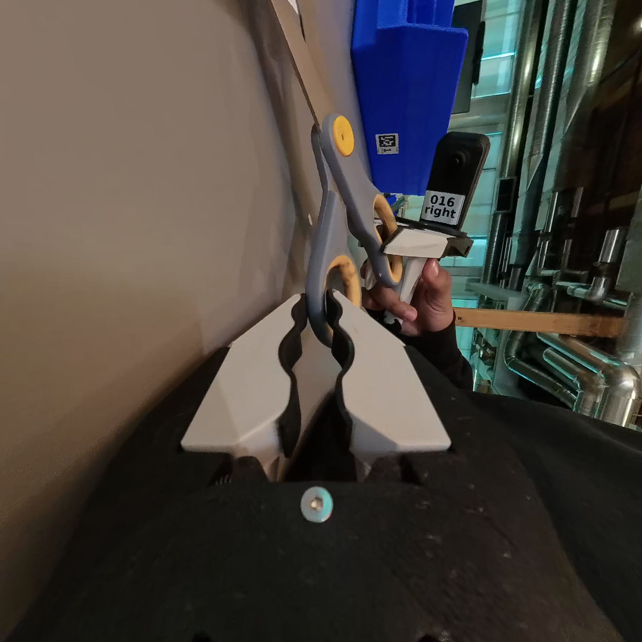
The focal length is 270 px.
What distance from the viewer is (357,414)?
0.071 m

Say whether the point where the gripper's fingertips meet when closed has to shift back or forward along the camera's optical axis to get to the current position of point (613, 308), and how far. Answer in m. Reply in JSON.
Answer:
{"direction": "forward", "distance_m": 2.500}

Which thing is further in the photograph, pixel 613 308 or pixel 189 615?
pixel 613 308

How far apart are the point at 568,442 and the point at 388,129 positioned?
38.6cm

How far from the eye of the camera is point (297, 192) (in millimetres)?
169

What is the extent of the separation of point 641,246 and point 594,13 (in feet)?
11.749

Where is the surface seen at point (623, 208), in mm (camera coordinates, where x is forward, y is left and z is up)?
(2825, -3176, 1177)

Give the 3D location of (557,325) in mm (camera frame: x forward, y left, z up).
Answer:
(2537, -2229, -39)

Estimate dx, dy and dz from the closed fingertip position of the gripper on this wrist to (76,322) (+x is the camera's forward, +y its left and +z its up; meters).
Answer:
(-0.093, 0.054, -0.015)

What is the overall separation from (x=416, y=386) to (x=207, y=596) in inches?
2.51

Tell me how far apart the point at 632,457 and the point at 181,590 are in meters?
0.301

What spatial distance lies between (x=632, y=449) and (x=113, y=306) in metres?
0.380

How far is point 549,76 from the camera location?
13.297ft

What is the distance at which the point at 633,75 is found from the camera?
2.861 meters

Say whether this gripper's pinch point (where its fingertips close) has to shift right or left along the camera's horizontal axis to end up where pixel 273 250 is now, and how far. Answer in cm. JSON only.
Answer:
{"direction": "left", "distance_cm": 2.5}

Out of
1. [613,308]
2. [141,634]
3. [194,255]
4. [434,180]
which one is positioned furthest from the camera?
[613,308]

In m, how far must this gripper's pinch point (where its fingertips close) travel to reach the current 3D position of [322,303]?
0.020

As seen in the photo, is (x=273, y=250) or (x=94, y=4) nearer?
(x=94, y=4)

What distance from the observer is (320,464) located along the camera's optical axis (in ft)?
0.674

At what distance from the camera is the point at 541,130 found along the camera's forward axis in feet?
13.815

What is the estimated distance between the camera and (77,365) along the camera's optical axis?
0.198 feet

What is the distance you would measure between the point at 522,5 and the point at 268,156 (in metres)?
8.172

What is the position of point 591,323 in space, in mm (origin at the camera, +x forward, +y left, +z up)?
(2457, -2466, -26)

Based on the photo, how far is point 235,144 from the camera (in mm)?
107

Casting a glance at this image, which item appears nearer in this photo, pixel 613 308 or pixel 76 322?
pixel 76 322

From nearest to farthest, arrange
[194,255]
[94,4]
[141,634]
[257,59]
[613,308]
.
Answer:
[141,634] < [94,4] < [194,255] < [257,59] < [613,308]

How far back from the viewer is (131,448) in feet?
0.207
